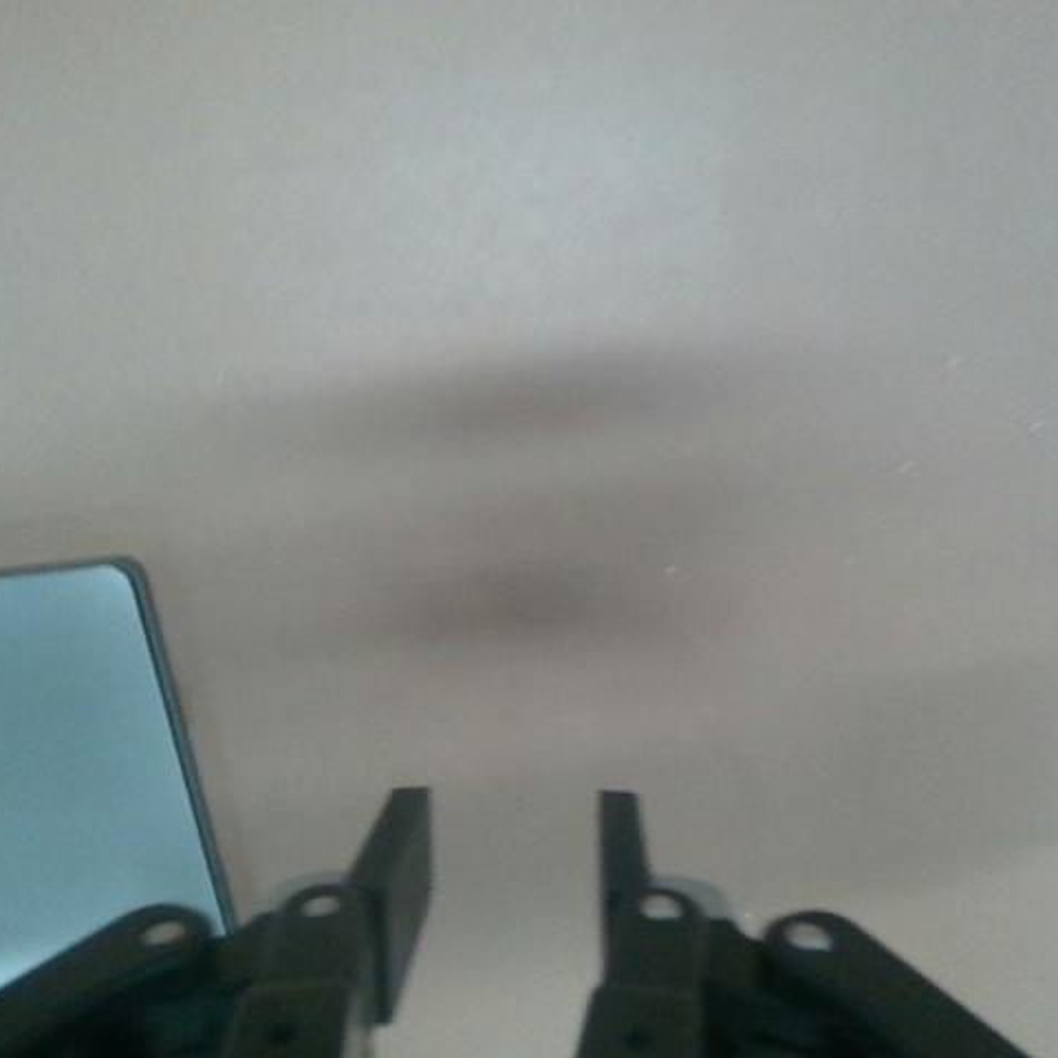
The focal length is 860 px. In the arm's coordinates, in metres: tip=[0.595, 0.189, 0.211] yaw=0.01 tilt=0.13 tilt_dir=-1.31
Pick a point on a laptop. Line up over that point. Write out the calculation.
Laptop: pixel (31, 803)
Going straight down, the gripper lands at: (527, 550)
Offset right in the picture ~ -0.228 m
Offset up in the picture ~ -0.112 m
Picture right, in the arm's axes = (cos(yaw), sin(yaw)) = (cos(0.01), sin(0.01)) = (1.000, 0.010)
Picture up, in the arm's axes = (-sin(yaw), cos(yaw)) = (-0.010, 1.000)
Move = offset right * picture right + offset up * picture up = -0.228 * (1.000, 0.010) + (-0.112) * (-0.010, 1.000) = (-0.227, -0.114) m
New position = tip + move = (0.595, 0.189) + (-0.227, -0.114) = (0.368, 0.075) m
Length of the move = sqrt((-0.227)**2 + (-0.114)**2) = 0.254 m
Lined up before moving (within 0.02 m)? 0.254 >= 0.02, so no
